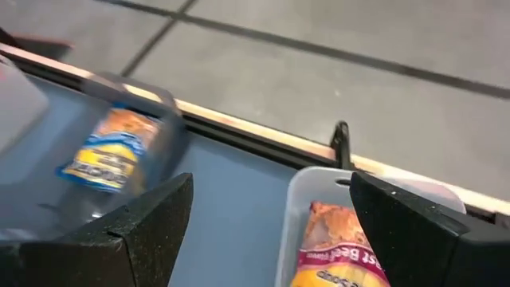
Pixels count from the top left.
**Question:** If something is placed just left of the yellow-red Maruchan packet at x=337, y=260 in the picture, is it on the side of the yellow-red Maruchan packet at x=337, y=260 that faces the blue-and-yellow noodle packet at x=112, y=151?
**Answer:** yes

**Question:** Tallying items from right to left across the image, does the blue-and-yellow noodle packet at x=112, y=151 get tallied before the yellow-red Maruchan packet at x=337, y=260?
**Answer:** no

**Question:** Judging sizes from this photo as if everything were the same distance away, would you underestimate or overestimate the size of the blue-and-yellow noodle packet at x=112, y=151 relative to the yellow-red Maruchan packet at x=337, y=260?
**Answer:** underestimate

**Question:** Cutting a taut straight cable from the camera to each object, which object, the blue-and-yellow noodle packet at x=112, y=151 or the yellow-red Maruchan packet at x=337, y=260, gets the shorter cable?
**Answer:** the yellow-red Maruchan packet

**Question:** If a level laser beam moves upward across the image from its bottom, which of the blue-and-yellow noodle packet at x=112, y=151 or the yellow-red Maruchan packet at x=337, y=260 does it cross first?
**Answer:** the yellow-red Maruchan packet

